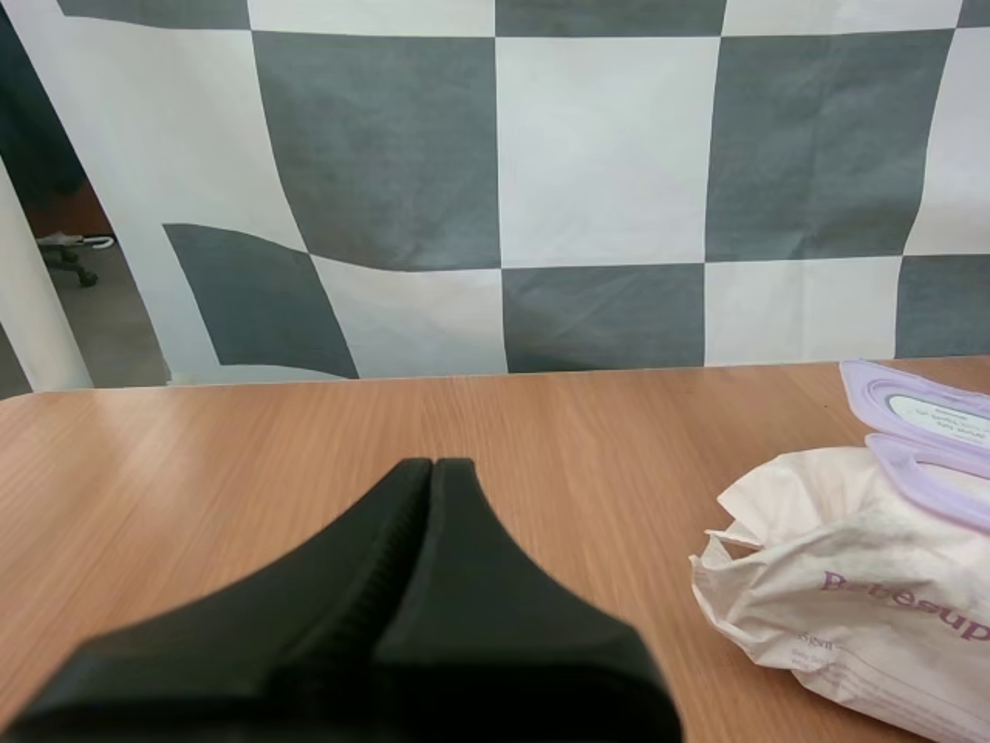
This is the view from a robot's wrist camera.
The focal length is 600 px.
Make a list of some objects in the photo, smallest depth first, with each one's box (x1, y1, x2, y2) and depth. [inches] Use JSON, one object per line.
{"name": "white wet wipes pack", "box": [691, 362, 990, 743], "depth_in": 7.8}
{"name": "checkered cloth", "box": [3, 0, 990, 381], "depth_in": 16.6}
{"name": "white pole", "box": [0, 161, 93, 392], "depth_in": 17.1}

